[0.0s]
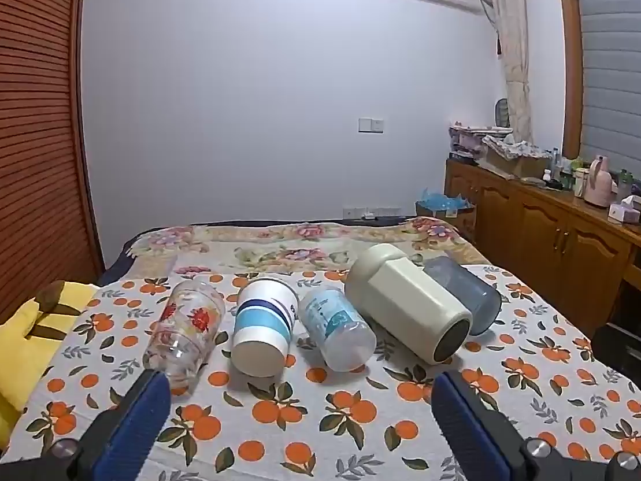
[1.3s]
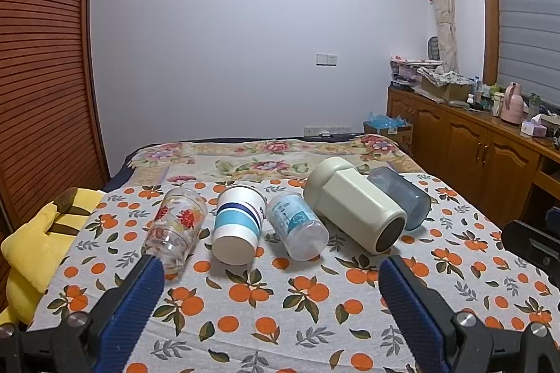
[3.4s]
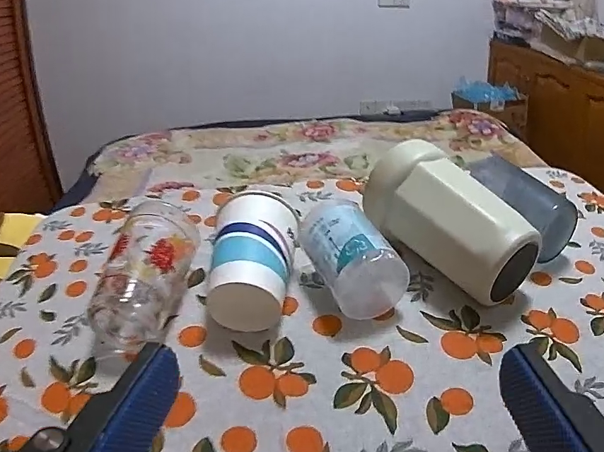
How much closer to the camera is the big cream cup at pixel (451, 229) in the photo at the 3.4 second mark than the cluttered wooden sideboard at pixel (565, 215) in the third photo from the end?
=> 97.8 cm
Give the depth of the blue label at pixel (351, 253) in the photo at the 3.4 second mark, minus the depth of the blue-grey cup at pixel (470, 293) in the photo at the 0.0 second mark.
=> -9.5 cm
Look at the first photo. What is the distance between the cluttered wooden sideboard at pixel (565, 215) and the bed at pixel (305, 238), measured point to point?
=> 120.6 cm
